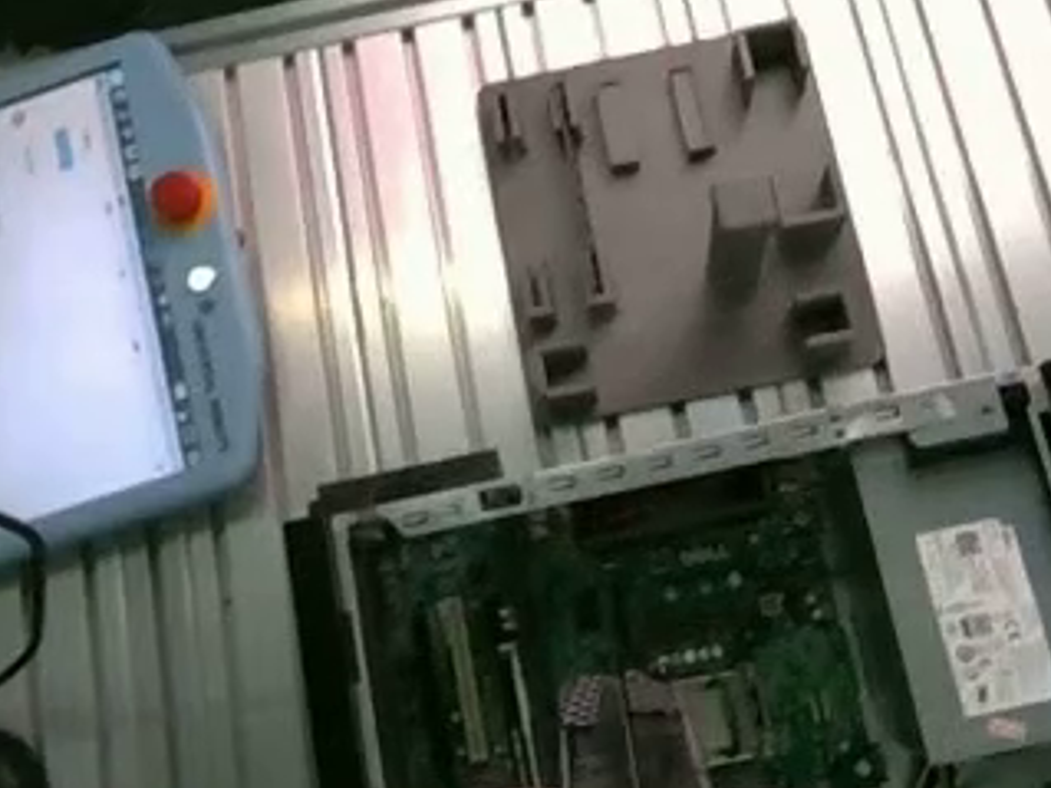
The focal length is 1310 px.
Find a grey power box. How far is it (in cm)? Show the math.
Position in the image: (990, 624)
Edges: (950, 453), (1019, 745)
Apparent size = sqrt((1019 - 950)^2 + (745 - 453)^2) = 300 px
Physical size: about 12.5 cm
Depth = focal length * physical size / apparent size = 1310 * 12.5 / 300 = 54.6 cm
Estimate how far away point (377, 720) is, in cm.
56.4
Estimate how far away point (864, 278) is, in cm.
76.8
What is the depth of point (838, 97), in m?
0.81
